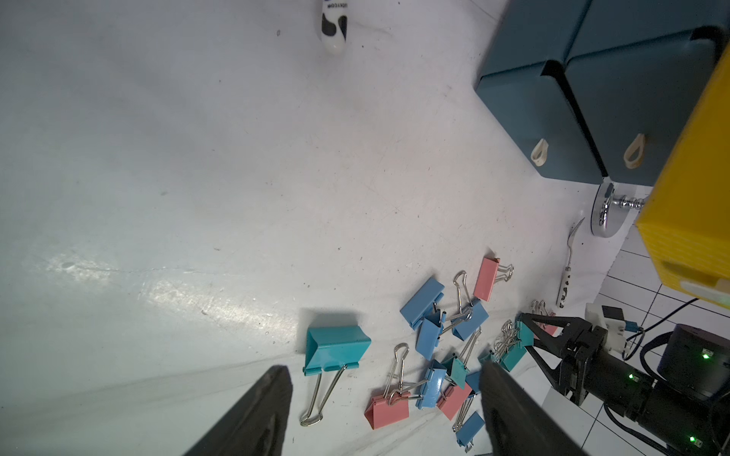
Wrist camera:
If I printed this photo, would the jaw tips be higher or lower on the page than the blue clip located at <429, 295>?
lower

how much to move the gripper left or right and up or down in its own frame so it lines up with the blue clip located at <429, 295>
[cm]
right 5.6 centimeters, then down 9.4 centimeters

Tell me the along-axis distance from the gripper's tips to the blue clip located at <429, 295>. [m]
~0.151 meters

